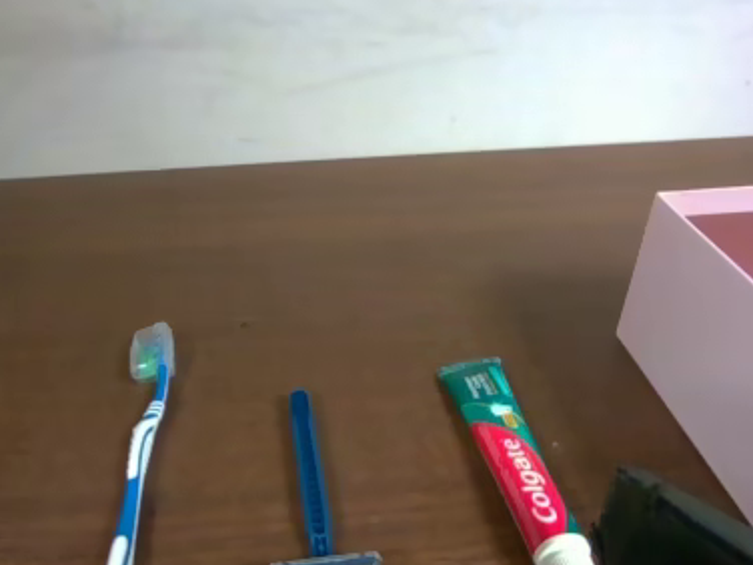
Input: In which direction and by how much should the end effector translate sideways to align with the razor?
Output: right: 8 mm
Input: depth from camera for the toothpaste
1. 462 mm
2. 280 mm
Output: 2.
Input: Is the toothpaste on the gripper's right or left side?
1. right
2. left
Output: 1.
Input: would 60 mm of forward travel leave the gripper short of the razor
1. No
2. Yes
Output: 2.
